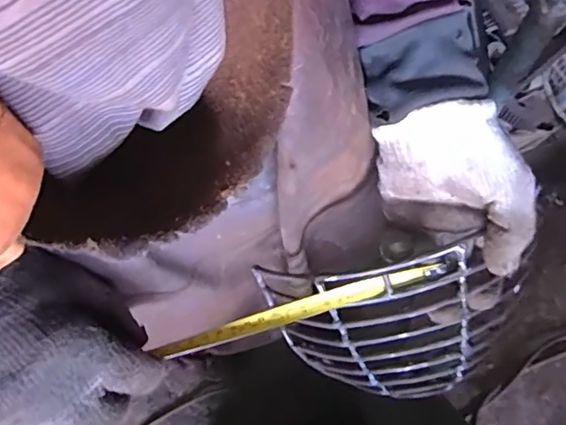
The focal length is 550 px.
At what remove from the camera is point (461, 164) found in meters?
0.349

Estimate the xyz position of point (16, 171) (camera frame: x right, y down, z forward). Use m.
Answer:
(-0.085, -0.013, 0.177)

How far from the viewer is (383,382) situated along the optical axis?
1.467 ft

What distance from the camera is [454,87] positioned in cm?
34.2

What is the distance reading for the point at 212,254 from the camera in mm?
408

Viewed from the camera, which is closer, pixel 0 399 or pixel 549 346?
pixel 0 399

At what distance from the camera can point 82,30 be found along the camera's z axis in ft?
0.478

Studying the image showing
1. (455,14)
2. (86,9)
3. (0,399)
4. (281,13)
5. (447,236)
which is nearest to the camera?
(86,9)

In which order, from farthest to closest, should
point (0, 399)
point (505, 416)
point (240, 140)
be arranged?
point (505, 416) > point (0, 399) > point (240, 140)

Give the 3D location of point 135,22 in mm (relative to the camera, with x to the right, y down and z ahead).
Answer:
(-40, -52, 151)

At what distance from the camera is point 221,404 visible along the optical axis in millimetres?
1135

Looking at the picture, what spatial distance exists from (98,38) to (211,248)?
0.260m

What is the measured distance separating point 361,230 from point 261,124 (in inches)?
13.60

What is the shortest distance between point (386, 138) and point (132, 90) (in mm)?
229

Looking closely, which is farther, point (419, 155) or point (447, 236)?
point (447, 236)

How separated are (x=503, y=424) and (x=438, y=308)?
35.13 inches

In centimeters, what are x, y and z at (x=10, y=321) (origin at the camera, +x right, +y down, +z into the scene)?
(-14.8, 5.9, 30.0)

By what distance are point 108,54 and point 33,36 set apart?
2.2cm

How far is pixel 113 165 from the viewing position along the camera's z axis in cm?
23.1

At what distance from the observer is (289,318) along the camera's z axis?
38.2cm

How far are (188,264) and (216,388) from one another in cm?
83.7

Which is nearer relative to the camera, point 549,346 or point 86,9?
point 86,9

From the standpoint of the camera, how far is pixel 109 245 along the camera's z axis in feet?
0.642
